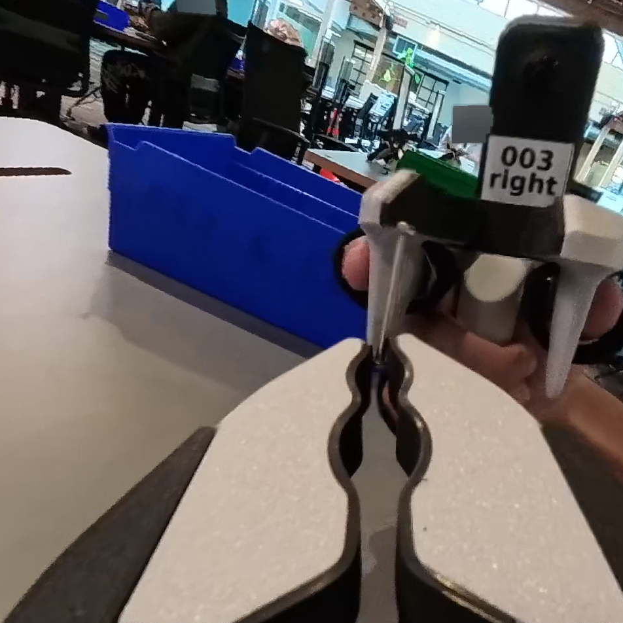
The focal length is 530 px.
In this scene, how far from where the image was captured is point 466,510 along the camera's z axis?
0.238 feet

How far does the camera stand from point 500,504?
0.07m

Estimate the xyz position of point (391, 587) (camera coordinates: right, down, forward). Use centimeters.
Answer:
(4.0, 13.6, 23.9)

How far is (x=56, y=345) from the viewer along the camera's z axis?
346mm

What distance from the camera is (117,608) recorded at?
0.07 metres

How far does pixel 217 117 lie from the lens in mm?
4154

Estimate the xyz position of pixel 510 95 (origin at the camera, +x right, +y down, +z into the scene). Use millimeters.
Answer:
(91, -94, 239)

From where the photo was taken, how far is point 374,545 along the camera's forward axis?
0.26 m

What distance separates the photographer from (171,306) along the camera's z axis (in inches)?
17.49

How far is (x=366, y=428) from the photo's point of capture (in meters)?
0.36

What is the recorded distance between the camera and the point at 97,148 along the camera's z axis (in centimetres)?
81.3
